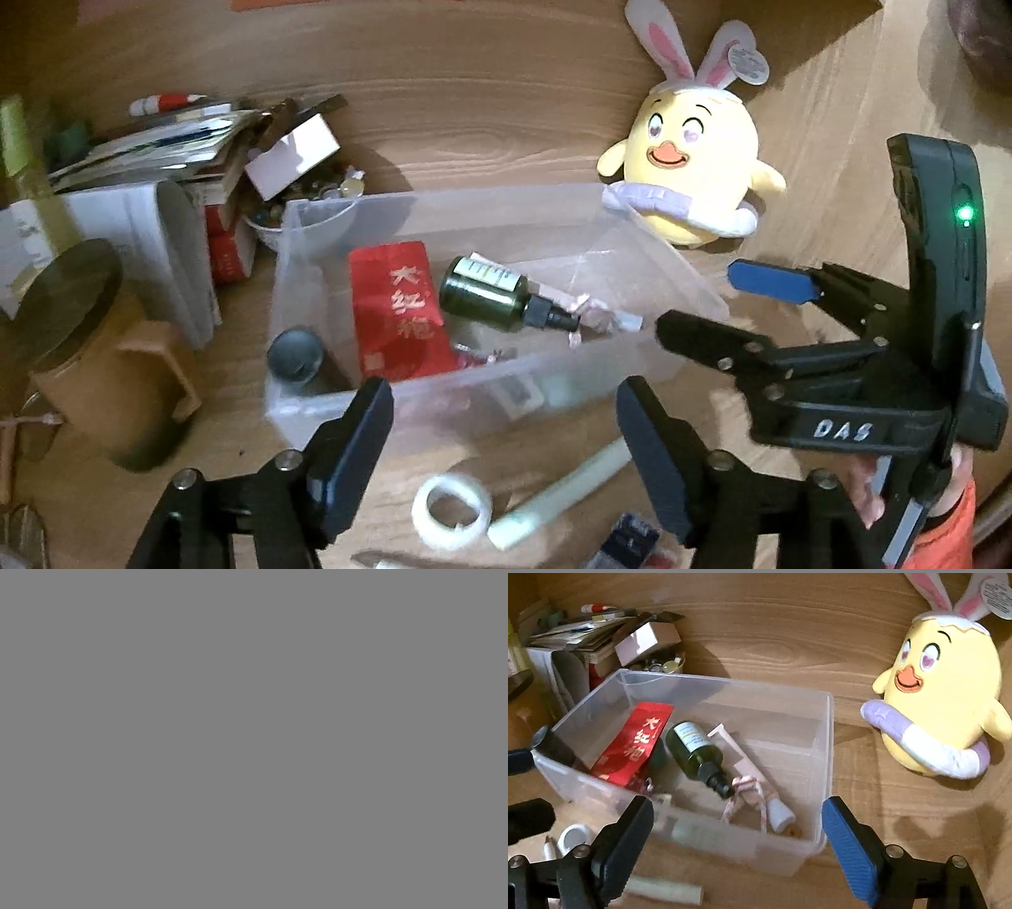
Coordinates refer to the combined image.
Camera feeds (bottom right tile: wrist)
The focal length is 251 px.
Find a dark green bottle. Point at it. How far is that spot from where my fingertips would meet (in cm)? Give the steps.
Where the fingertips would meet: pixel (738, 804), depth ~ 12.9 cm
Dark green bottle: pixel (695, 753), depth ~ 22.2 cm
Forward = object depth - fingertip depth = 22.2 - 12.9 = 9.3 cm
Right of the fingertips ~ -3.7 cm
Down from the fingertips ~ -2.0 cm
Distance = sqrt(forward**2 + right**2 + down**2) = sqrt(9.3**2 + (-3.7)**2 + (-2.0)**2) = 10.2 cm
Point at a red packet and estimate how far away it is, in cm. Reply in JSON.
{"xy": [635, 746], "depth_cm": 25.0}
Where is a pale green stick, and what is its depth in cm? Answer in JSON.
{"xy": [663, 890], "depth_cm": 15.6}
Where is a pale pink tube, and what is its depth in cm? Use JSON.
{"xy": [741, 758], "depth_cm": 25.4}
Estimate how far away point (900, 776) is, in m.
0.237
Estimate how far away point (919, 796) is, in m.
0.213
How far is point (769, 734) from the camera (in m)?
0.286
